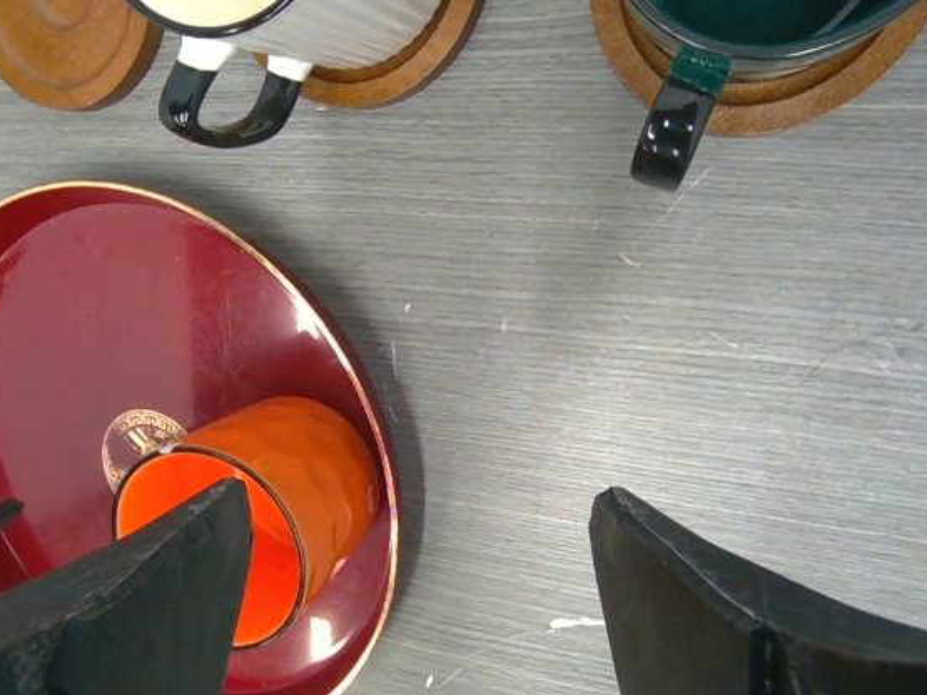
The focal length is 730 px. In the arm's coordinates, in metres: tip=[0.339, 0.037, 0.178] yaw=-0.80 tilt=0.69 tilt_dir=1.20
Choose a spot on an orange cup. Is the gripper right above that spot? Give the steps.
Orange cup: at (283, 446)
Going straight down, the gripper lands at: (554, 355)
Offset right in the image: about -0.096 m
Offset up in the image: about -0.032 m
Image right, in the arm's axes = (cos(yaw), sin(yaw)) = (cos(-0.80), sin(-0.80)) = (0.697, -0.717)
Image up, in the arm's axes = (-sin(yaw), cos(yaw)) = (0.717, 0.697)
Move = offset right * image right + offset up * image up = -0.096 * (0.697, -0.717) + (-0.032) * (0.717, 0.697) = (-0.090, 0.047) m
Goal = tip + move = (0.339, 0.037) + (-0.090, 0.047) = (0.249, 0.084) m
Distance to move = sqrt((-0.090)^2 + 0.047^2) = 0.102 m
Lined up (within 0.02 m)? 0.102 >= 0.02, so no
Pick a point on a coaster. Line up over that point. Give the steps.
Coaster: at (764, 107)
Going straight down, the gripper lands at: (554, 355)
Offset right in the image: about 0.071 m
Offset up in the image: about 0.093 m
Image right, in the arm's axes = (cos(yaw), sin(yaw)) = (cos(-0.80), sin(-0.80)) = (0.697, -0.717)
Image up, in the arm's axes = (-sin(yaw), cos(yaw)) = (0.717, 0.697)
Move = offset right * image right + offset up * image up = 0.071 * (0.697, -0.717) + 0.093 * (0.717, 0.697) = (0.116, 0.014) m
Goal = tip + move = (0.339, 0.037) + (0.116, 0.014) = (0.455, 0.051) m
Distance to move = sqrt(0.116^2 + 0.014^2) = 0.117 m
Lined up before moving (within 0.02 m)? 0.117 >= 0.02, so no
